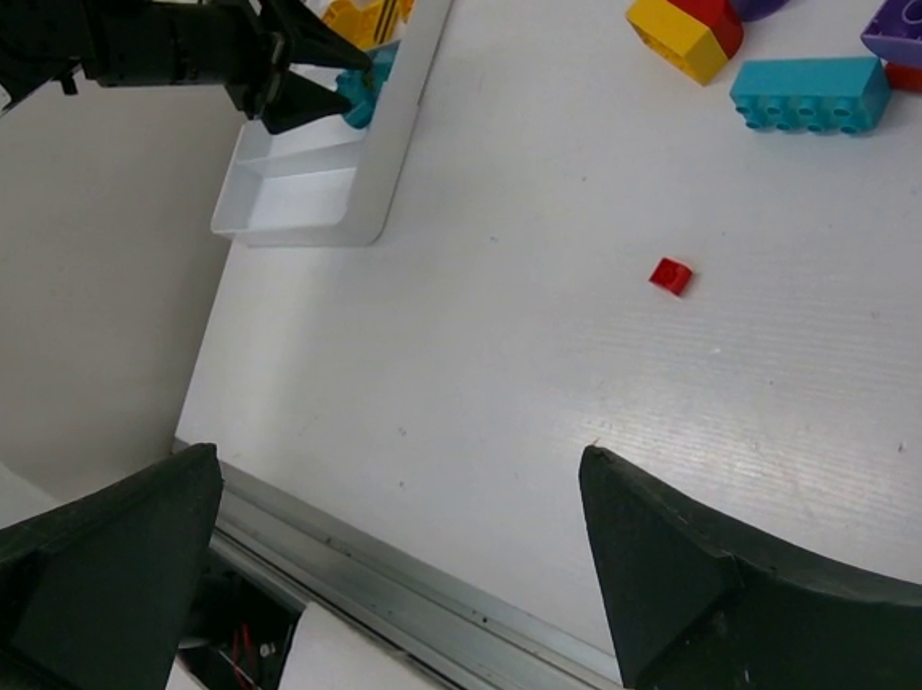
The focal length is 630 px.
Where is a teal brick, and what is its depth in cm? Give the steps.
Location: (787, 95)
Opposite edges: (809, 60), (811, 132)
Apparent size = √((811 − 809)² + (132 − 60)²) = 72 px
Real size ≈ 3.5 cm
Distance = focal length × real size ÷ apparent size = 630 × 3.5 ÷ 72 = 30.6 cm
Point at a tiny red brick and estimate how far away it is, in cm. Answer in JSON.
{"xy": [670, 273], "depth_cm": 35.0}
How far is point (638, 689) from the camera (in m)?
0.109
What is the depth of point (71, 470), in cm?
74.2
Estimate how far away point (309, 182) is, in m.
0.674
